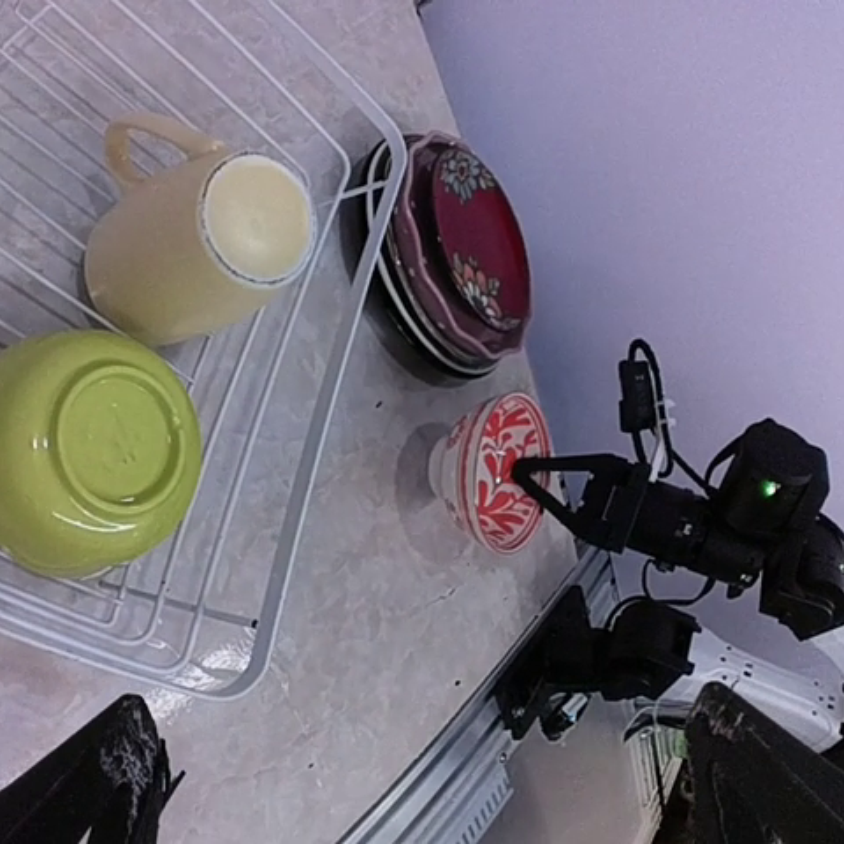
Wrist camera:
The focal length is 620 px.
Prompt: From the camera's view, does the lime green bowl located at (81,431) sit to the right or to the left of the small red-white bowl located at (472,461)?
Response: left

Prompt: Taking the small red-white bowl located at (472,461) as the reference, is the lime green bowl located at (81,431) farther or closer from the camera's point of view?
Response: closer

